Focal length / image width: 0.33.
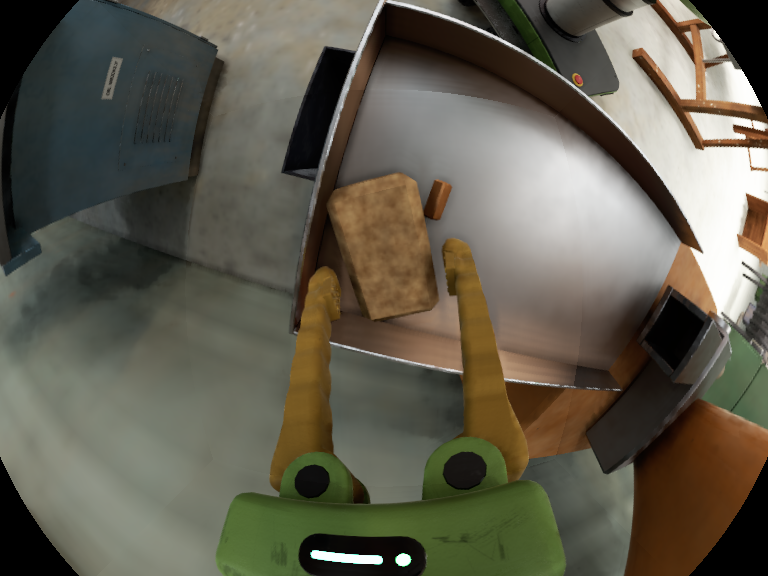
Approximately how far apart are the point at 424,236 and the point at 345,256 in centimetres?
5.1

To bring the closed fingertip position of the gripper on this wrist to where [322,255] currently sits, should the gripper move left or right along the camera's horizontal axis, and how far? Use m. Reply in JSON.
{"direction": "left", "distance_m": 0.054}

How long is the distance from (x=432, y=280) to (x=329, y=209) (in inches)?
3.15

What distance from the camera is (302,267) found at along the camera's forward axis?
15.7 cm

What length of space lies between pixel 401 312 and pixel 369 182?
0.09 metres

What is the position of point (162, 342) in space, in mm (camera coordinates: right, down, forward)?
(-709, 175, 577)

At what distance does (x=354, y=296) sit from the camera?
0.714 ft

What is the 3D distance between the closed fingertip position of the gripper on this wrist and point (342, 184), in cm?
7.3

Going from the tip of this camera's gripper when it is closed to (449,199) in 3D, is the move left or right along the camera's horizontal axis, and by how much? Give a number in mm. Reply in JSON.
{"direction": "right", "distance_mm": 45}

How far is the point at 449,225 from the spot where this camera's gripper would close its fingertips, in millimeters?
61

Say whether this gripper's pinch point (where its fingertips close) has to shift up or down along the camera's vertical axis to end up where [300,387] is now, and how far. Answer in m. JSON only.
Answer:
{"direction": "down", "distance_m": 0.047}

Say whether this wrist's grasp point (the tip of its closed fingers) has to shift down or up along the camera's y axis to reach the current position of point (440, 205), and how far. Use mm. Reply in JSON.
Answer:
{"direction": "up", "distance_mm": 48}

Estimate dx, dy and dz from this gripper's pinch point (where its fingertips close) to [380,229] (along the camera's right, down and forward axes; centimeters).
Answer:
(-0.6, -2.2, -2.8)

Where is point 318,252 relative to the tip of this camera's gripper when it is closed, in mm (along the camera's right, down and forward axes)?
(-57, -16, 27)

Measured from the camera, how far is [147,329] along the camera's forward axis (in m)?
0.58

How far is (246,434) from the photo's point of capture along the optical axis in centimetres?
47.9

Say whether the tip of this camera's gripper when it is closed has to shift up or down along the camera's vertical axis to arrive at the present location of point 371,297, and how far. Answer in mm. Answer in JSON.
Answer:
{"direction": "down", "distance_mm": 19}

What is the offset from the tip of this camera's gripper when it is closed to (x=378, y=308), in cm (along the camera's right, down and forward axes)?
(-0.8, 2.7, -0.3)

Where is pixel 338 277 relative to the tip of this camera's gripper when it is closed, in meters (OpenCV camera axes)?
(-0.042, 0.004, 0.037)

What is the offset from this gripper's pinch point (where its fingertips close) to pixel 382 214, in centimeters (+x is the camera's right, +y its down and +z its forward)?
(-0.5, -3.0, -3.2)
